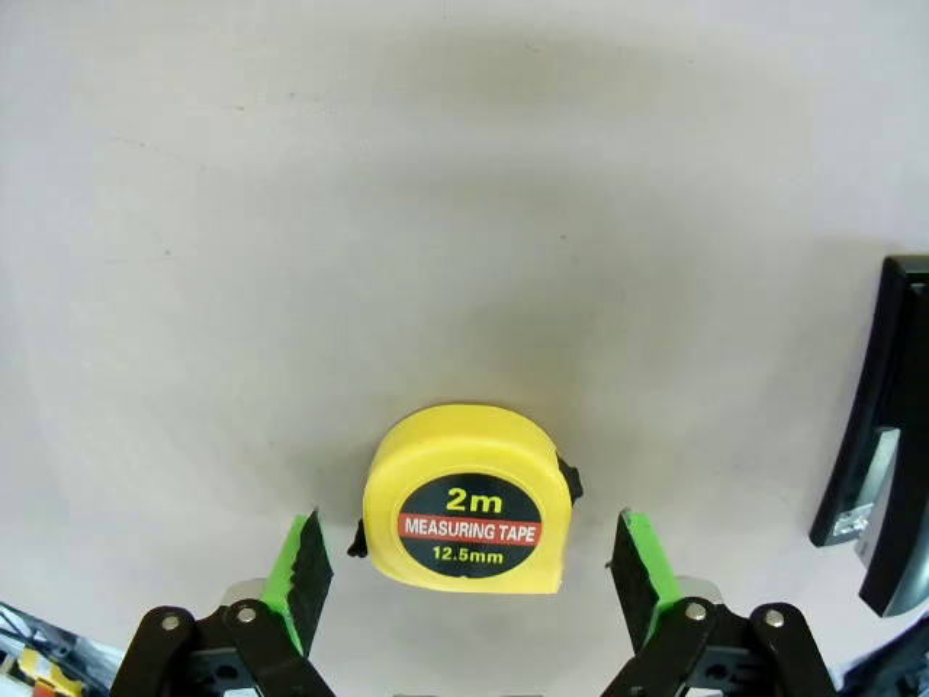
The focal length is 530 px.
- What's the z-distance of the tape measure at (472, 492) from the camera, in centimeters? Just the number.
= 13.4
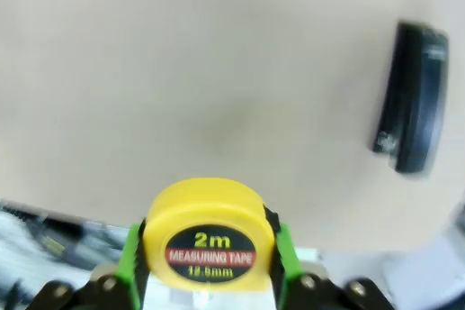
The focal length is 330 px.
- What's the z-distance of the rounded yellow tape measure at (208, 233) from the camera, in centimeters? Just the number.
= 11.9
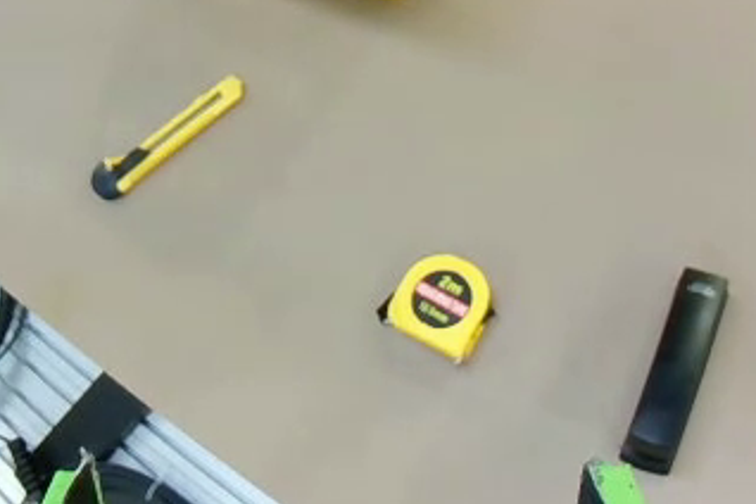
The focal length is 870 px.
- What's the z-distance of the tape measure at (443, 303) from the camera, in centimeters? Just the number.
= 53.4
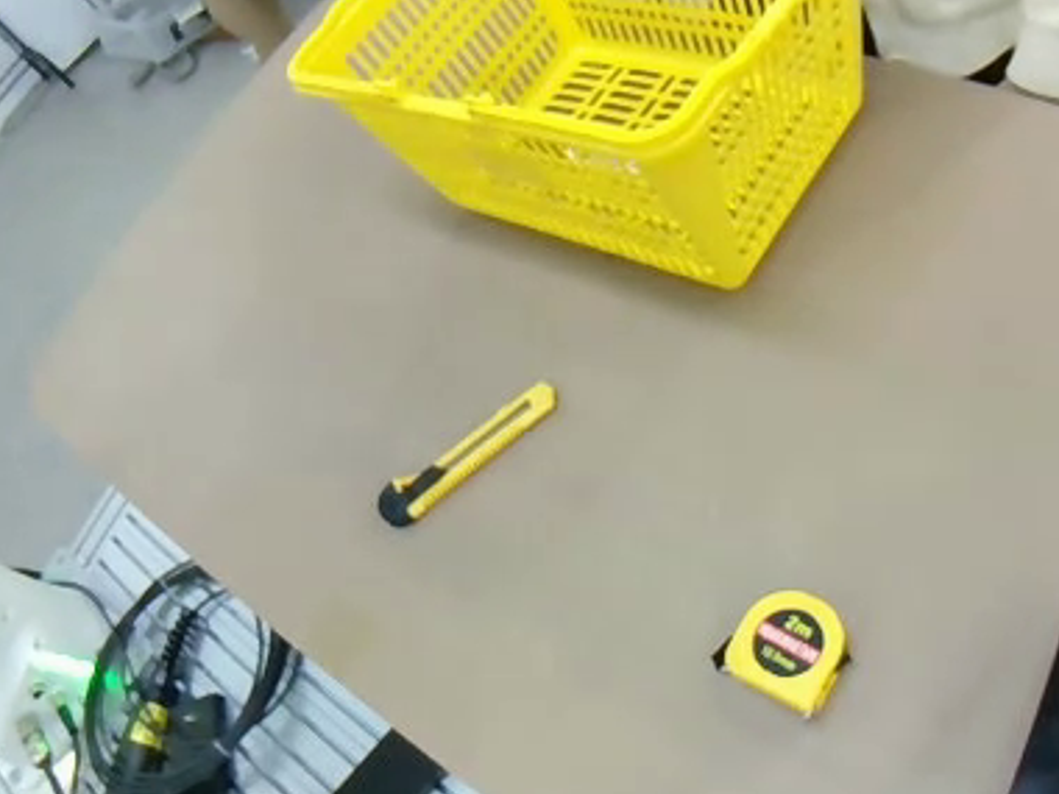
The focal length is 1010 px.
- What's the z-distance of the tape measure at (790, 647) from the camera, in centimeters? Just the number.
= 53.4
